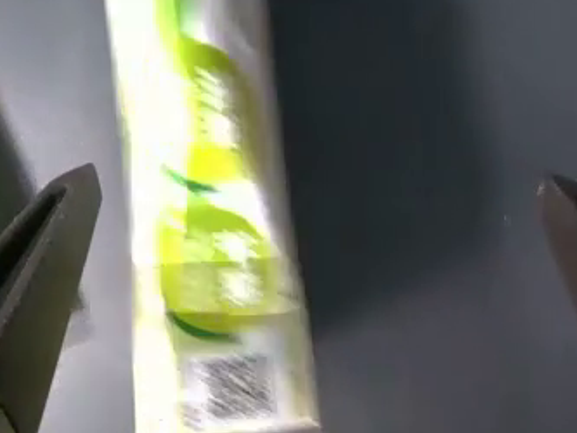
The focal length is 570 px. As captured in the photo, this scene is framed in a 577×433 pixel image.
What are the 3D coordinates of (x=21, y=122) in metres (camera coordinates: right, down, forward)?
(-0.081, -0.029, 0.169)

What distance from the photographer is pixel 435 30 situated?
184mm

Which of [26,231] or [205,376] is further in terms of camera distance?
[205,376]

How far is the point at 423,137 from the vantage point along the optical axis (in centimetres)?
18.5

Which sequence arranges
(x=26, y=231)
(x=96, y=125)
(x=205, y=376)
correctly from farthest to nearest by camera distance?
(x=96, y=125), (x=205, y=376), (x=26, y=231)

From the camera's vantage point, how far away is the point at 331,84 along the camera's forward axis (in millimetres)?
182

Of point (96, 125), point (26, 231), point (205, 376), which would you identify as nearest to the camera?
point (26, 231)

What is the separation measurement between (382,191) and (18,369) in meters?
0.126

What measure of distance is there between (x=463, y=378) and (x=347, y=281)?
5.2 centimetres

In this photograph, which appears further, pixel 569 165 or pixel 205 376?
pixel 569 165

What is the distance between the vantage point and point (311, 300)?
18.1 cm

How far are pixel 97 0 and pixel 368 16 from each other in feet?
0.280

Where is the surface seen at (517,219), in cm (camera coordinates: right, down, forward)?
(7.6, 0.1, 19.0)

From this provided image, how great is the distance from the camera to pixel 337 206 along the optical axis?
182 mm

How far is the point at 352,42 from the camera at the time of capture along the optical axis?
0.182 meters

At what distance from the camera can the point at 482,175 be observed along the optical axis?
0.187m

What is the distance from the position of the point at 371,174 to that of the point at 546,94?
6.6 centimetres

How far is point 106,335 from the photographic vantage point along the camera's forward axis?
17.4cm

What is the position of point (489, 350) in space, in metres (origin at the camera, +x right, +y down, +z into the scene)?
(0.067, 0.045, 0.191)

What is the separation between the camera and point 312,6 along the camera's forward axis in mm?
181

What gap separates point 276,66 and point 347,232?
0.058m

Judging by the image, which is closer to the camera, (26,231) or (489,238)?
(26,231)

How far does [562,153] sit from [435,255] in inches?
2.19
